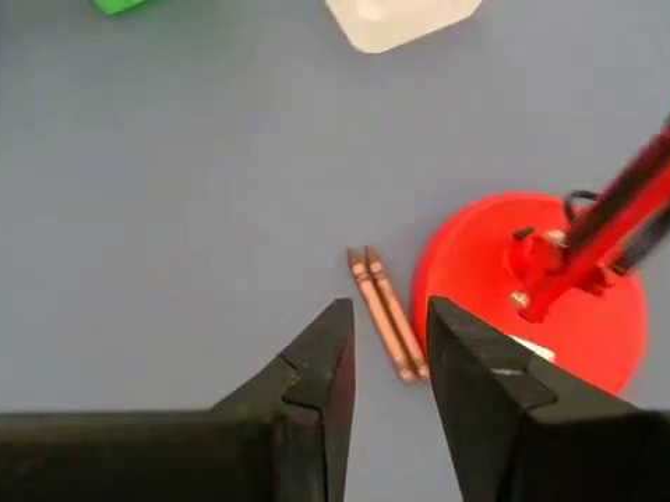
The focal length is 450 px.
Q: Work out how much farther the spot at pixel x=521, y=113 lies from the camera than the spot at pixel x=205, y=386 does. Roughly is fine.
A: approx. 0.07 meters
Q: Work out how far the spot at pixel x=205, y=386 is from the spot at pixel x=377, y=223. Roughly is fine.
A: approx. 0.15 meters
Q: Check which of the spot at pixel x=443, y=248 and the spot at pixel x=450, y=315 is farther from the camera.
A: the spot at pixel x=443, y=248
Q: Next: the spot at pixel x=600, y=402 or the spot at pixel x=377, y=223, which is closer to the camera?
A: the spot at pixel x=600, y=402
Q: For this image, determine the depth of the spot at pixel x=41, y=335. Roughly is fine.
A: approx. 0.28 meters
